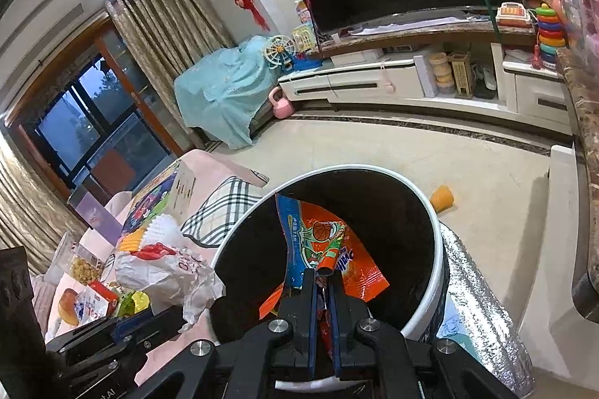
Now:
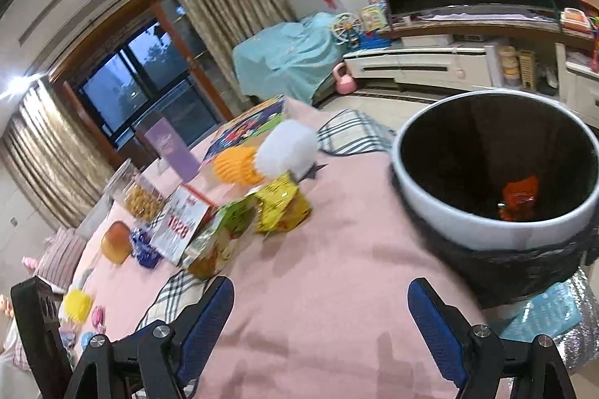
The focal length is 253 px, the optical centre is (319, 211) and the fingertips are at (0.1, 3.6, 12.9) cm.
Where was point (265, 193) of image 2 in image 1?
[136, 298]
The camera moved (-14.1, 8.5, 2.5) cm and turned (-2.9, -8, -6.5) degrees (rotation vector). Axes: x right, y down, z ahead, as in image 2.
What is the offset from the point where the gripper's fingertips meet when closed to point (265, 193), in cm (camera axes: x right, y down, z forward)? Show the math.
Same point in image 1: (136, 298)
Lens distortion: too large to triangulate
Depth by eye ≈ 23.9 cm
Right of the camera = (x - centre x) × depth / focal length = (265 - 319) × 23.9 / 253 = -5.1 cm
Down from the camera = (y - centre y) × depth / focal length = (193 - 211) × 23.9 / 253 = -1.7 cm
Offset = (right, down, depth) - fingertips = (-5.1, -1.7, 23.9) - (0.1, 3.6, 12.9) = (-5.2, -5.3, 11.0) cm
Would closing now pinch that exact spot? no
